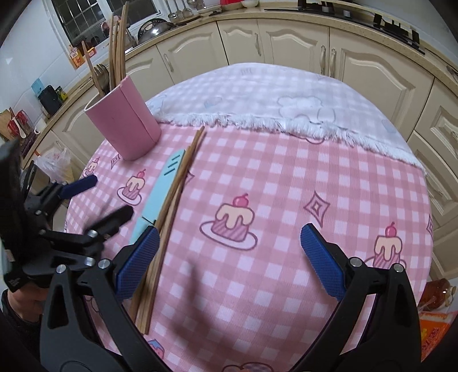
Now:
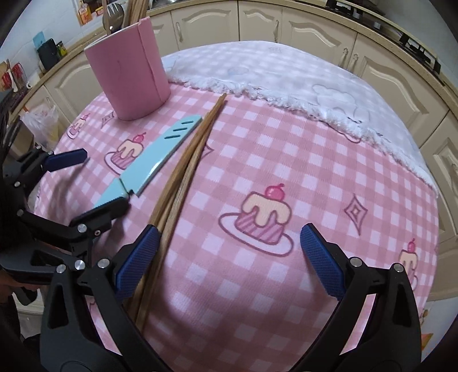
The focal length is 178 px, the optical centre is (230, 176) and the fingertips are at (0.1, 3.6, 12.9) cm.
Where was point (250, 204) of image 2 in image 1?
[221, 213]
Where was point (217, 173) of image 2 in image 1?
[197, 193]
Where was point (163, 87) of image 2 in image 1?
[153, 130]
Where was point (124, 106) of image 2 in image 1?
[125, 150]
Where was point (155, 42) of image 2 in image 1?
[138, 96]
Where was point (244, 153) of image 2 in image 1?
[216, 174]
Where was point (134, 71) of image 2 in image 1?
[126, 123]
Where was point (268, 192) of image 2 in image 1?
[235, 202]
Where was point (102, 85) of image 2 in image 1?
[104, 136]
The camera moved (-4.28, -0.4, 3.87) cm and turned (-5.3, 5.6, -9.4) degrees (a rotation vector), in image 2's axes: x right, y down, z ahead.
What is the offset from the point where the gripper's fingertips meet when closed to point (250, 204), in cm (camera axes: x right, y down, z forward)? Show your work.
In image 1: (221, 213)
Lens distortion: small
With the camera's turn undone = (221, 213) rotated by (5.3, -5.6, 9.4) degrees = (199, 193)
Shift in x = 199 - 250 = -51 px
Pixels from centre = 199 - 230 = -31 px
Depth = (focal length * move right - pixels from centre * move ahead) / shift = (178 * (-4.28) - (-31) * 3.87) / (-51) = (-761.84 - (-119.97)) / (-51) = -641.87 / (-51) = 12.6 cm
Right of the camera = (x - centre x) * depth / focal length = (250 - 230) * 12.6 / 178 = 1.4 cm
Down from the camera = (y - centre y) * depth / focal length = (204 - 176) * 12.6 / 178 = 2.0 cm
From the fingertips = (right, down, depth) - fingertips = (1.4, 2.0, 12.6) - (0.1, 3.6, 12.9) = (1.3, -1.6, -0.3) cm
Is that point where the fingertips would close? maybe
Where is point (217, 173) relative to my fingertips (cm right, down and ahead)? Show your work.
In image 1: (197, 193)
Lens distortion: small
With the camera's turn undone = (197, 193) rotated by (5.3, -5.6, 9.4) degrees = (178, 170)
Shift in x = 178 - 217 = -39 px
Pixels from centre = 178 - 230 = -52 px
Depth = (focal length * move right - pixels from centre * move ahead) / shift = (178 * (-4.28) - (-52) * 3.87) / (-39) = (-761.84 - (-201.24)) / (-39) = -560.6 / (-39) = 14.4 cm
Right of the camera = (x - centre x) * depth / focal length = (217 - 230) * 14.4 / 178 = -1.1 cm
Down from the camera = (y - centre y) * depth / focal length = (173 - 176) * 14.4 / 178 = -0.2 cm
From the fingertips = (right, down, depth) - fingertips = (-1.1, -0.2, 14.4) - (0.1, 3.6, 12.9) = (-1.2, -3.8, 1.5) cm
Is that point where the fingertips would close? no
